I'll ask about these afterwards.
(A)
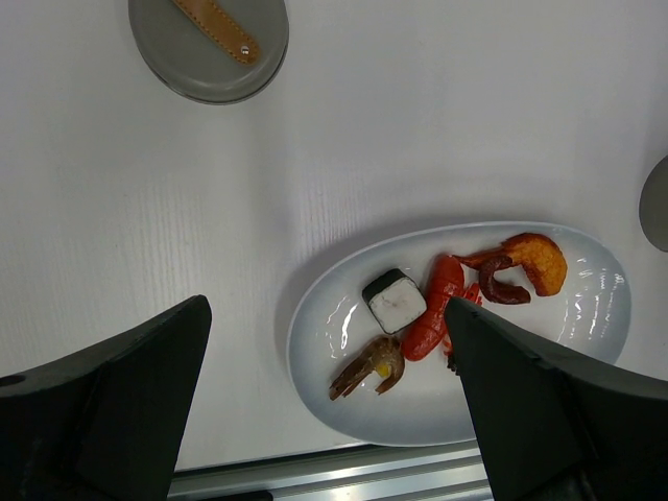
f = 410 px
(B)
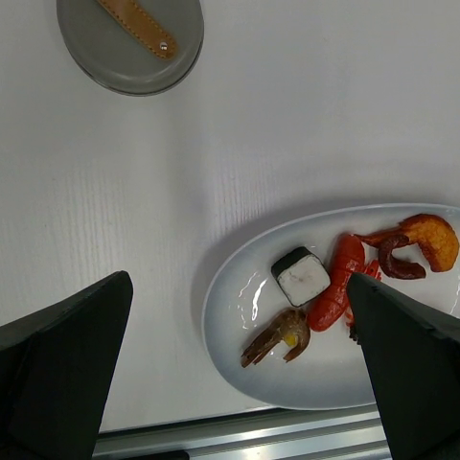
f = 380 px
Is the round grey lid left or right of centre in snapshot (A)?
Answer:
left
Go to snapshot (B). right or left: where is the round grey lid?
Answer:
left
